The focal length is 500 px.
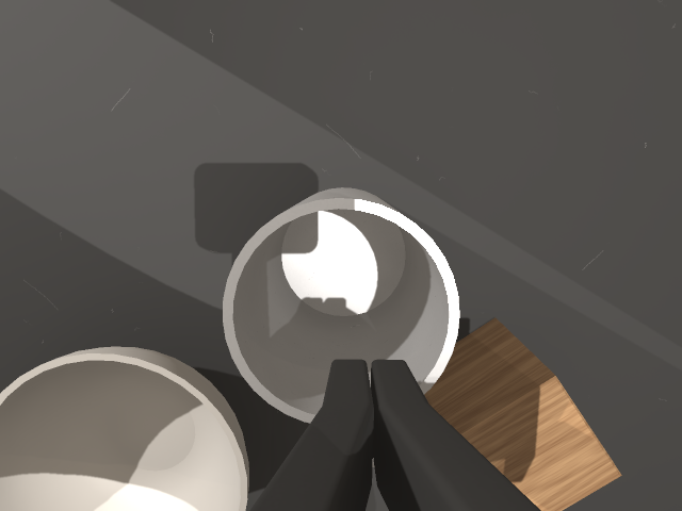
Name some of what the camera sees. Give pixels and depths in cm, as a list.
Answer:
- bowl (119, 437): 26.5 cm
- mug (337, 298): 25.2 cm
- block (520, 418): 18.4 cm

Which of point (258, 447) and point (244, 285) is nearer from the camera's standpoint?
point (244, 285)

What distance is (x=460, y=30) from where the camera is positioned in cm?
23.4

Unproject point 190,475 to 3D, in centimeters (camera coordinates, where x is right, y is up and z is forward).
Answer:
(-8.0, -11.7, 26.7)

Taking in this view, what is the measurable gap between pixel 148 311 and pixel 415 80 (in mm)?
176

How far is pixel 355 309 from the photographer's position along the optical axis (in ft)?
0.828

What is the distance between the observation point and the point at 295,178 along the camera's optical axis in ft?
0.808

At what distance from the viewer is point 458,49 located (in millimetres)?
236

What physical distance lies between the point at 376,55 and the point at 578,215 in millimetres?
126

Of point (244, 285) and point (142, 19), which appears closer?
point (244, 285)

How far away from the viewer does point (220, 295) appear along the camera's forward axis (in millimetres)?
256

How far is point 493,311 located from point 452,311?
0.407 feet

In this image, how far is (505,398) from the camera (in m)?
0.188

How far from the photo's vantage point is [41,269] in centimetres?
25.5

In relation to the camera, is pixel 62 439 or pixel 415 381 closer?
pixel 415 381

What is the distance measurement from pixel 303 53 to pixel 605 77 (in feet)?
0.472

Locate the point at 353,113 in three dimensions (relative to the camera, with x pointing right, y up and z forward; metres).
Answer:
(0.006, 0.069, 0.241)

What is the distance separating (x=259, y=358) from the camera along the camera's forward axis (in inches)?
6.18
